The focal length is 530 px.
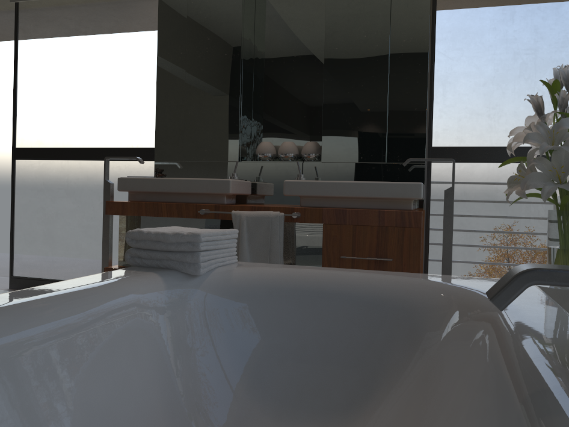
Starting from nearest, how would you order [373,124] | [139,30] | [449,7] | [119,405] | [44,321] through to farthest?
[44,321]
[119,405]
[373,124]
[449,7]
[139,30]

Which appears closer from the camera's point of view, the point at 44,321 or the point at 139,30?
the point at 44,321

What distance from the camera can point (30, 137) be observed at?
6.59 meters

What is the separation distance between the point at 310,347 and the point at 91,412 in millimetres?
750

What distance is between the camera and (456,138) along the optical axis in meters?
5.27

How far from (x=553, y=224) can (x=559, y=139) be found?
30cm

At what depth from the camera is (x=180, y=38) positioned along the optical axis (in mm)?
3561

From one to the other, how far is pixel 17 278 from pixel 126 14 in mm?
6426

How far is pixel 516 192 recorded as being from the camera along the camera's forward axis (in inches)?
73.8

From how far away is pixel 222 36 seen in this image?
346cm

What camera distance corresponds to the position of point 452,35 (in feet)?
18.0

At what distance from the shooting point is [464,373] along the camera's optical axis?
1316 mm

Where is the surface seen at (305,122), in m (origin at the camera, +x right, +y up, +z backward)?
(0.14, 0.61, -3.55)

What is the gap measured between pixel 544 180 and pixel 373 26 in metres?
1.72

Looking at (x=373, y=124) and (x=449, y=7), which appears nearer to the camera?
(x=373, y=124)

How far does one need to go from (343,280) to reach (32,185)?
581 cm

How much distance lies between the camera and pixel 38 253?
21.2ft

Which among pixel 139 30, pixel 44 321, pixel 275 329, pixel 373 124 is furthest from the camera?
pixel 139 30

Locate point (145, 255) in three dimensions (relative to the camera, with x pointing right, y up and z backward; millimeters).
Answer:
(-476, -144, -1830)

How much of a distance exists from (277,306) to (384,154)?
1640 millimetres

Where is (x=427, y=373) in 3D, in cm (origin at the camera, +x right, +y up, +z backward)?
(40, -45, -151)

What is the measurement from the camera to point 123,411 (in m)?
1.33

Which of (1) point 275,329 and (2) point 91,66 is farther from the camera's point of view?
(2) point 91,66
